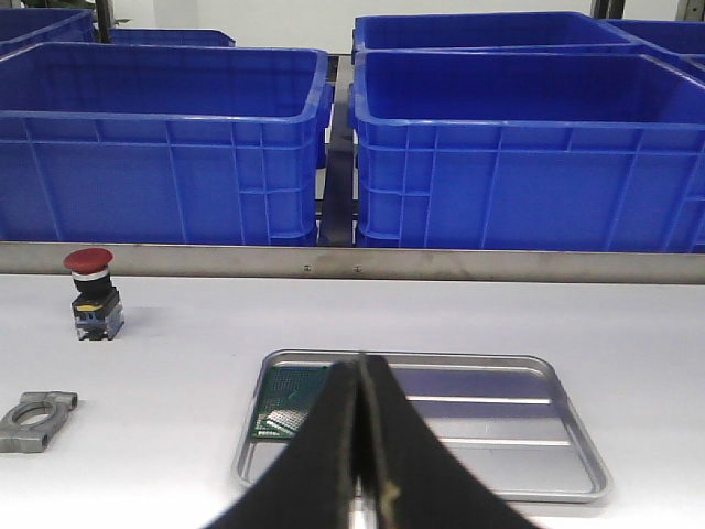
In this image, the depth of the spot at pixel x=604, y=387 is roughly 438 millimeters.
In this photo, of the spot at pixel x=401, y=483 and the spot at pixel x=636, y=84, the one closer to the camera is the spot at pixel x=401, y=483.
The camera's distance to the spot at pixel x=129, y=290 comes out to 576 millimeters.
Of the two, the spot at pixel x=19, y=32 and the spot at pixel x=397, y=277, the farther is the spot at pixel x=19, y=32.
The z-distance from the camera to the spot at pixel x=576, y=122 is 532 millimeters.
